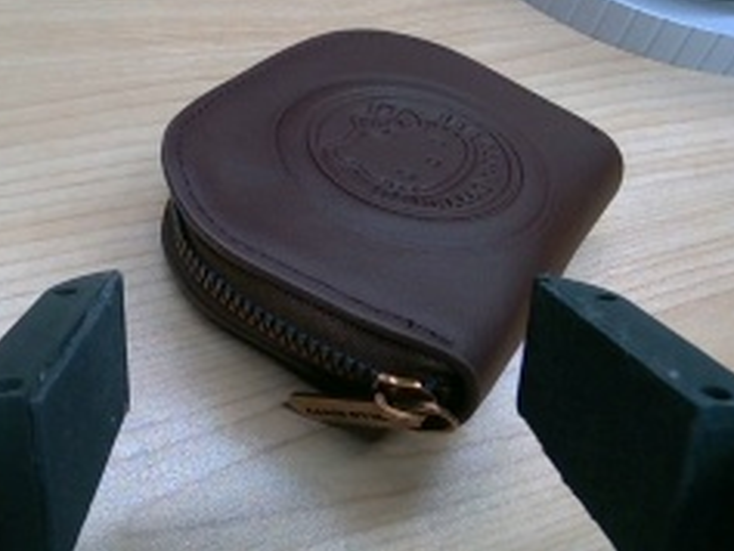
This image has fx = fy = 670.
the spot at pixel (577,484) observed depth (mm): 93
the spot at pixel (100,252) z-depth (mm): 152
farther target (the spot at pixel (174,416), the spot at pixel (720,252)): spot at pixel (720,252)
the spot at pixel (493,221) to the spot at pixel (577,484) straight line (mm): 63
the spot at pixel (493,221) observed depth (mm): 143
